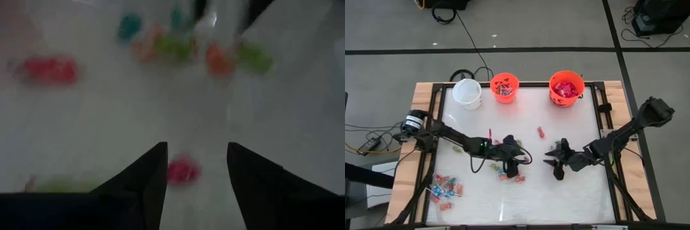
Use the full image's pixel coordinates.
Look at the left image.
Moving straight along its axis, the tool tip reaches the level of the pink wrapped sweet seen at (183, 172) after 45 mm.
To be aimed dead at the pink wrapped sweet seen at (183, 172), I should move in my camera view down.
The TCP must translate sideways to align with the pink wrapped sweet seen at (183, 172), by 9 mm left.
